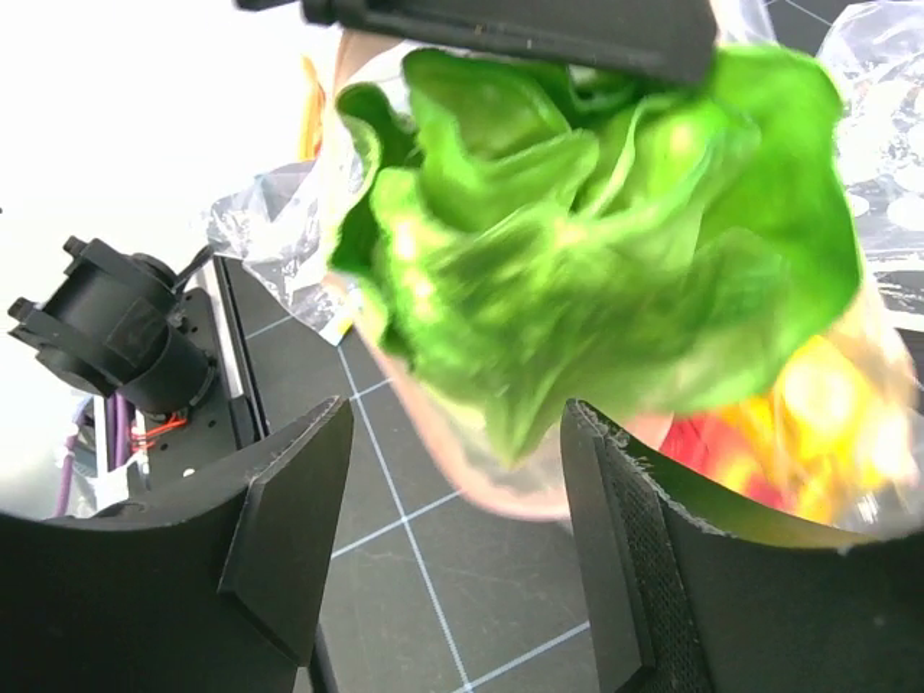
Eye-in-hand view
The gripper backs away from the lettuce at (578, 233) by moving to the left.
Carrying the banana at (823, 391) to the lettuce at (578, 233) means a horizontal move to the left in the frame.
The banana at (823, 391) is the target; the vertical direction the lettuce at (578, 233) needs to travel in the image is down.
